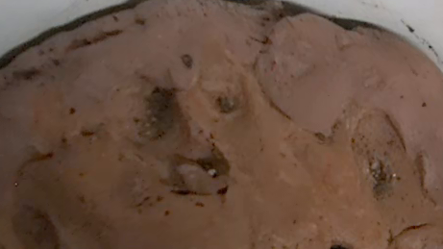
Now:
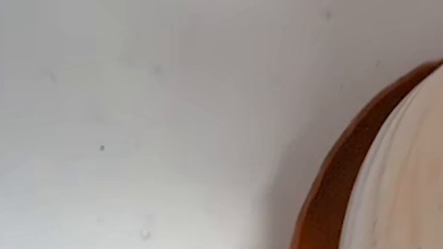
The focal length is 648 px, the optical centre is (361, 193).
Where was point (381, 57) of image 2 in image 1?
hidden
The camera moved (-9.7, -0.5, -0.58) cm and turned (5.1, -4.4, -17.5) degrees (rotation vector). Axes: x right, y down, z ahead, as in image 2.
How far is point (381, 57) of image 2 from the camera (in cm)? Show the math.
Same point in image 1: hidden, so can't triangulate
Depth ≈ 27.7 cm
